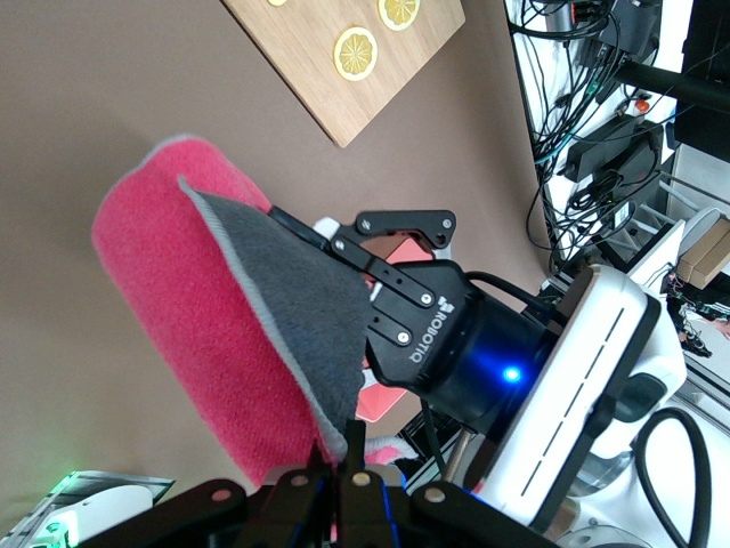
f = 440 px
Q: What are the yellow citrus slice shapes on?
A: a wooden board
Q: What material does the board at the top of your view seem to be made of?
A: wood
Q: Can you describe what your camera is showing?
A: A black Robotiq gripper on a white robot arm holds a pink and grey cloth above a brown surface, with a board at the top, tangled cables at the right and part of another gripper at the bottom edge.
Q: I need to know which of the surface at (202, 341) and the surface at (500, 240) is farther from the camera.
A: Farther: the surface at (500, 240)
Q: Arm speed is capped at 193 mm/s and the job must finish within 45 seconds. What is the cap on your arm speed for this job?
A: 193 mm/s
